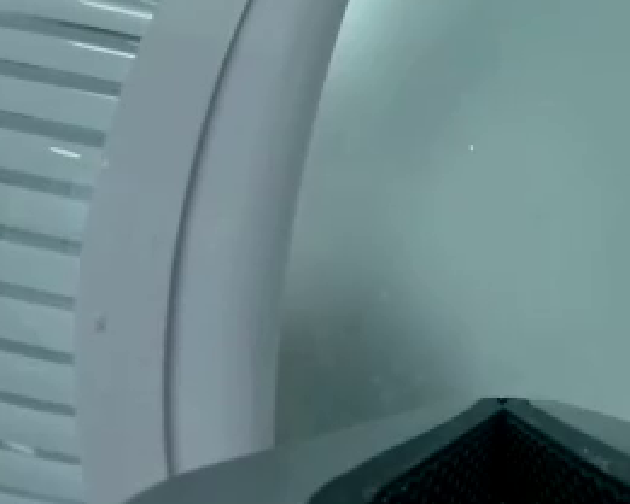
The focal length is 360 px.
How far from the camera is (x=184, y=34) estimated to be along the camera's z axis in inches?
5.71

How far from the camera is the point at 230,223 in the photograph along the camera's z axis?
0.483 ft

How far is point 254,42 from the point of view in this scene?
0.147m

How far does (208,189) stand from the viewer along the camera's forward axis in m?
0.147

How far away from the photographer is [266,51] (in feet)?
0.483
